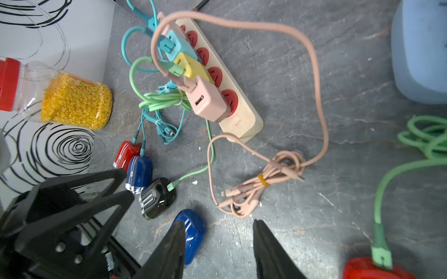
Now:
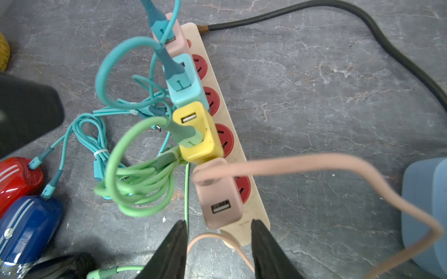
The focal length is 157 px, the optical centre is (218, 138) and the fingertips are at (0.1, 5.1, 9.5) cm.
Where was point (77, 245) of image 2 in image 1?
[161, 177]
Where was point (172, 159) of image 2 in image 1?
[177, 92]
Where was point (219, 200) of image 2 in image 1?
[198, 97]
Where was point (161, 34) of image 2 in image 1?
[155, 26]
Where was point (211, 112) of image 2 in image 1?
[204, 62]
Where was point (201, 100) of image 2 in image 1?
[184, 52]
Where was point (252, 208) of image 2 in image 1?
[241, 110]
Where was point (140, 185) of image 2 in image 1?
[155, 96]
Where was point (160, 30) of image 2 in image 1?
[153, 24]
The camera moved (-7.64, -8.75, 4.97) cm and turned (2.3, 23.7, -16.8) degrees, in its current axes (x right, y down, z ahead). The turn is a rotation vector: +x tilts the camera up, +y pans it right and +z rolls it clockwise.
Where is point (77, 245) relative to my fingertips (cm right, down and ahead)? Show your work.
In image 1: (161, 177)
Lens distortion: small
Corrected for the turn = (161, 177) rotated by (-2.3, -23.7, 16.8) degrees = (53, 161)
Parallax in y = 161 - 245 = -84 px
Pixels from centre = 161 - 138 = 23 px
Depth = (focal length * move down - pixels from centre * move ahead) / parallax = (157 * (-8.75) - 23 * 4.97) / (-84) = (-1373.75 - 114.31) / (-84) = -1488.06 / (-84) = 17.7 cm
Right of the camera ≈ -16.0 cm
Down from the camera ≈ 11.3 cm
From the fingertips = (right, down, depth) - fingertips = (-16.0, 11.3, 17.7) - (0.1, 5.1, 9.5) = (-16.1, 6.2, 8.2) cm
Between the fingers? no
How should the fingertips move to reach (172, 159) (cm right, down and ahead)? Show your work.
In image 1: (177, 92)
Lens distortion: small
Corrected for the turn = (177, 92) rotated by (-2.3, -23.7, 16.8) degrees = (115, 68)
Parallax in y = 68 - 159 = -91 px
Pixels from centre = 68 - 138 = -70 px
Depth = (focal length * move down - pixels from centre * move ahead) / parallax = (157 * (-8.75) - (-70) * 4.97) / (-91) = (-1373.75 - (-347.9)) / (-91) = -1025.85 / (-91) = 11.3 cm
Right of the camera = (x - centre x) * depth / focal length = (172 - 218) * 11.3 / 157 = -3.3 cm
Down from the camera = (y - centre y) * depth / focal length = (159 - 138) * 11.3 / 157 = 1.5 cm
From the fingertips = (right, down, depth) - fingertips = (-3.3, 1.5, 11.3) - (0.1, 5.1, 9.5) = (-3.4, -3.6, 1.8) cm
Between the fingers? no
